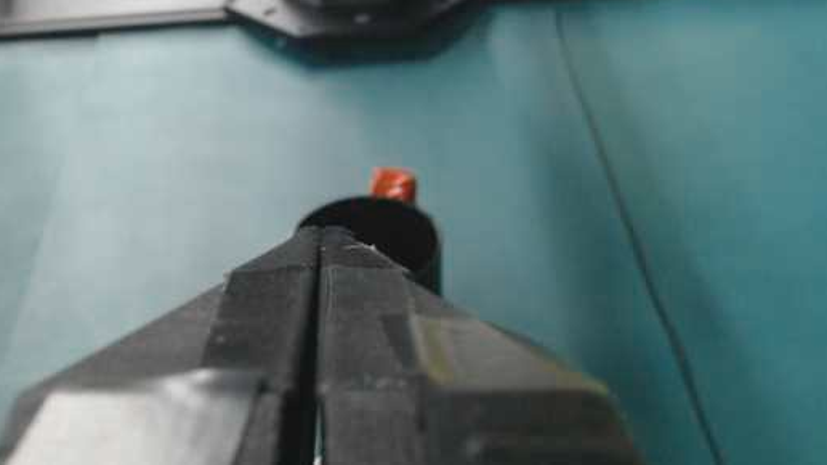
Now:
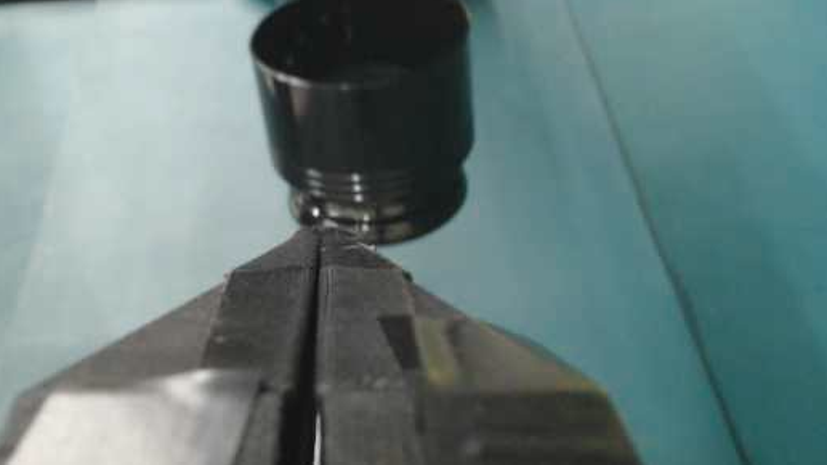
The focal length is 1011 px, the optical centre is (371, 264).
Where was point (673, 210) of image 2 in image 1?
[671, 258]
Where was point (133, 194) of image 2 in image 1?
[131, 233]
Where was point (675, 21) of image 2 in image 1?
[672, 71]
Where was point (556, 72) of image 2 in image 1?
[554, 119]
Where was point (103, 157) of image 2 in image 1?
[101, 195]
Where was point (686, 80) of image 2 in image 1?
[683, 129]
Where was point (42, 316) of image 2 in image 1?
[37, 354]
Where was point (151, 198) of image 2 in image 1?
[149, 236]
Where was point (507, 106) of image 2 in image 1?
[505, 152]
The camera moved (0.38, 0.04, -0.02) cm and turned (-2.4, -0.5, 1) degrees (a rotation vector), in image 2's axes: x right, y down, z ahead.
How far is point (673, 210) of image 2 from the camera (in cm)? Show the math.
In image 1: (671, 258)
Lens distortion: small
Corrected for the turn = (671, 258) rotated by (2.4, 0.5, -1) degrees = (680, 210)
Shift in x = 680 − 673 = 7 px, too small to triangulate
Estimated depth ≈ 55.1 cm
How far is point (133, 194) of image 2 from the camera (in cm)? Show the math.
In image 1: (131, 233)
Lens distortion: small
Corrected for the turn = (131, 233) rotated by (2.4, 0.5, -1) degrees = (139, 195)
Shift in x = 139 − 133 = 6 px, too small to triangulate
Estimated depth ≈ 60.2 cm
